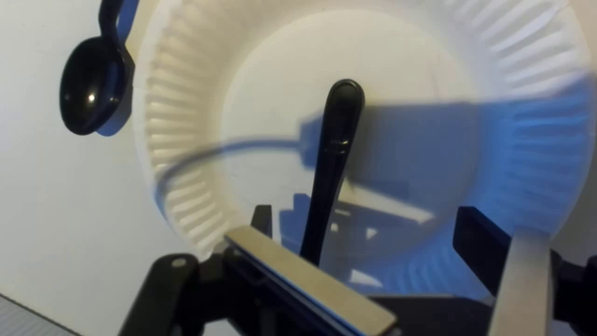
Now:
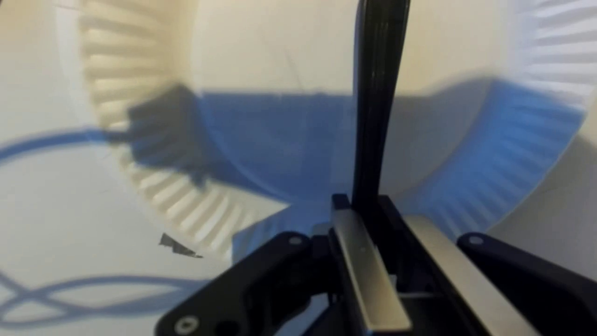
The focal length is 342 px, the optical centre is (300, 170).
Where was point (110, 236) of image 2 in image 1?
hidden
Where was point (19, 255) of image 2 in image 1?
[141, 269]
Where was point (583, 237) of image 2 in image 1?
out of view
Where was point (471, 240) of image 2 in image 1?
on the gripper
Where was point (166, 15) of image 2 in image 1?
[228, 109]
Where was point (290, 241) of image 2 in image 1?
on the gripper
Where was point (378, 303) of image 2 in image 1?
on the gripper
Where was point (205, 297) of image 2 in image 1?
on the gripper
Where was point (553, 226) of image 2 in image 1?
out of view
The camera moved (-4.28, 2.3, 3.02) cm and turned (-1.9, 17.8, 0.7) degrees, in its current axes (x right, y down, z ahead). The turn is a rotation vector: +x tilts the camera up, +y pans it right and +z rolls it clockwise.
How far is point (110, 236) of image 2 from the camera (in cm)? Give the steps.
In image 1: hidden, so can't triangulate
Estimated depth ≈ 17.7 cm
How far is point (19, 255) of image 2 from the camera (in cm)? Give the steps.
In image 1: (141, 269)
Lens distortion: small
Corrected for the turn = (141, 269) rotated by (1.9, -17.8, -0.7) degrees = (-11, 281)
Parallax in x = -11 - 19 = -30 px
Pixels from centre = -11 - 300 = -311 px
Depth = (focal length * move right - pixels from centre * move ahead) / parallax = (342 * (-4.28) - (-311) * 3.02) / (-30) = (-1463.76 - (-939.22)) / (-30) = -524.54 / (-30) = 17.5 cm
